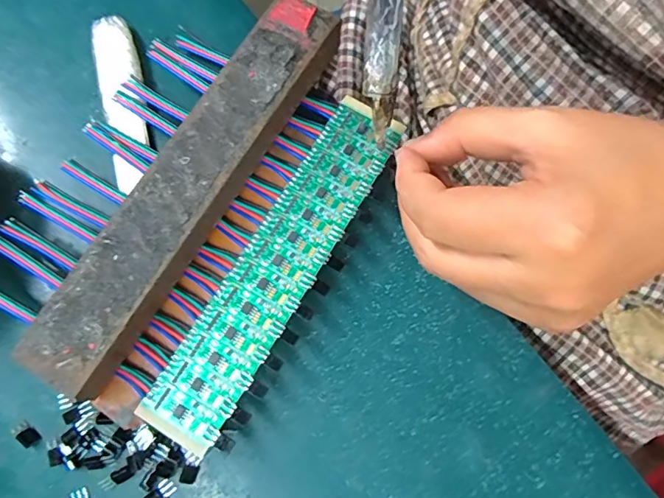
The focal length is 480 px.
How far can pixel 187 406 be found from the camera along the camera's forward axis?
0.637 ft

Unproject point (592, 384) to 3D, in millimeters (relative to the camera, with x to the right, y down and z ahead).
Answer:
(154, 80, 286)

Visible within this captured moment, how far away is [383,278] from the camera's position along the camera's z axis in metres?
0.23

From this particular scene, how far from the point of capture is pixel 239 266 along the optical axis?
0.21 meters

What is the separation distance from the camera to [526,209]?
0.16m

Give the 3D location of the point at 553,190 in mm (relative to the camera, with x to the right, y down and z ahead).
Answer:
(72, -19, 157)

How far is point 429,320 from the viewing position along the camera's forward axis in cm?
21.9

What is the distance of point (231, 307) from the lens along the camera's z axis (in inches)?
8.06

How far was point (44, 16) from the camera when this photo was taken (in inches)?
10.29

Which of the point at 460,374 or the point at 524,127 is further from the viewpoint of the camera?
the point at 460,374

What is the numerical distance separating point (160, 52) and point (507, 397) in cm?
22.9

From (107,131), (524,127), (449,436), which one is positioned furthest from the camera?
(107,131)

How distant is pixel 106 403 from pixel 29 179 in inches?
4.79

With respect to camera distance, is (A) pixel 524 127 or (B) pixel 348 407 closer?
(A) pixel 524 127

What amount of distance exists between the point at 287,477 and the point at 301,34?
19.2 centimetres

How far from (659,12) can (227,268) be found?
0.646 ft

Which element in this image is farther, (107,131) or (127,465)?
(107,131)

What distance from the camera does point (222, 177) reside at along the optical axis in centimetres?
19.9

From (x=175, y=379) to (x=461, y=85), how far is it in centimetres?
22.0

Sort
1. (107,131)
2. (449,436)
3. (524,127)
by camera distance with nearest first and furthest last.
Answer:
1. (524,127)
2. (449,436)
3. (107,131)

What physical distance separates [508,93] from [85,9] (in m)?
0.23

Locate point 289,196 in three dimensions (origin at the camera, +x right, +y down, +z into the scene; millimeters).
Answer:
(-19, -24, 217)

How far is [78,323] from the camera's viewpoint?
184 mm
